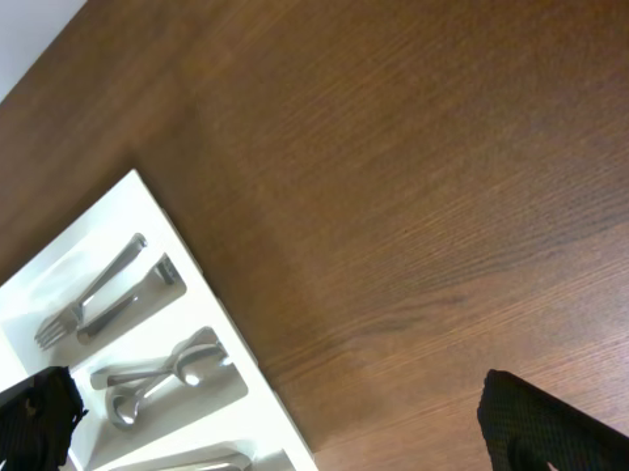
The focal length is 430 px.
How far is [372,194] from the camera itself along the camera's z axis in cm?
35.4

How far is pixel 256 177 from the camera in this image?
0.378m

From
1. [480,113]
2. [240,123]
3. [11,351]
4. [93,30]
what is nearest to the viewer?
[480,113]

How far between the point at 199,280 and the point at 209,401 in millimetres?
123

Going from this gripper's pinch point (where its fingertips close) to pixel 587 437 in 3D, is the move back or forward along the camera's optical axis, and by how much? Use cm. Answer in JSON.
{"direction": "back", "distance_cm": 2.6}

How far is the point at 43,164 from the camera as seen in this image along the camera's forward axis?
441mm

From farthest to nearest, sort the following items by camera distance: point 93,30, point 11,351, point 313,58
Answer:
point 11,351 → point 93,30 → point 313,58

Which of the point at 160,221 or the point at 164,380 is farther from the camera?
the point at 164,380

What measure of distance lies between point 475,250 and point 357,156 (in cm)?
11.8

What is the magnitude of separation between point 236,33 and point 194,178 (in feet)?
0.440

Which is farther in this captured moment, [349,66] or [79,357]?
[79,357]

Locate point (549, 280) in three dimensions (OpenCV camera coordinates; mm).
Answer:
(173, 33, 330)

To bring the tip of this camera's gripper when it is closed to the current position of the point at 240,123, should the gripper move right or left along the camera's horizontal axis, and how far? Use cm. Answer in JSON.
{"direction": "left", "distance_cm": 5.7}

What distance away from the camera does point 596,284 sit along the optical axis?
1.057 ft

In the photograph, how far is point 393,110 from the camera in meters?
0.340

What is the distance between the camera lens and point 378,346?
1.220 feet

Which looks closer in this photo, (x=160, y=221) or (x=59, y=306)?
(x=160, y=221)

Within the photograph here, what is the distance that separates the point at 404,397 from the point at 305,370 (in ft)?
0.289

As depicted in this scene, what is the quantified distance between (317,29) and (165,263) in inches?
9.91

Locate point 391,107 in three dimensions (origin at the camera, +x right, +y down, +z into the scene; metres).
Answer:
(0.059, -0.100, 0.340)

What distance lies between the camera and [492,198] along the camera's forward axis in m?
0.331

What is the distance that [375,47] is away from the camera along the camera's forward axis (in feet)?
1.104

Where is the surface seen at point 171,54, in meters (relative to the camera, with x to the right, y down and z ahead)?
(-0.133, -0.169, 0.382)

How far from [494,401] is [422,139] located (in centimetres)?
27.2

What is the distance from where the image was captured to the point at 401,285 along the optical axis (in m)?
0.359

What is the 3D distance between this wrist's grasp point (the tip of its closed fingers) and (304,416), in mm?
335

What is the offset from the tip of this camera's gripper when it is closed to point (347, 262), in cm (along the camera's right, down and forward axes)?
(3.7, -1.2, 27.3)
